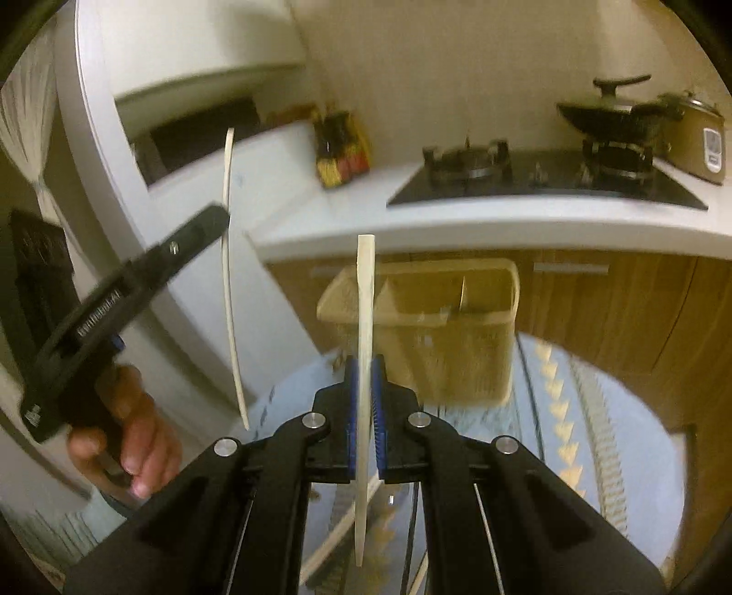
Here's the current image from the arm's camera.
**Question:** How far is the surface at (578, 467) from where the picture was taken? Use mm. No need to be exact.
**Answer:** 182mm

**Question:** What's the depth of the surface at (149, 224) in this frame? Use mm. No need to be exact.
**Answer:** 427mm

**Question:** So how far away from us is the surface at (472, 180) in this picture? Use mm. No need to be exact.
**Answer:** 551mm

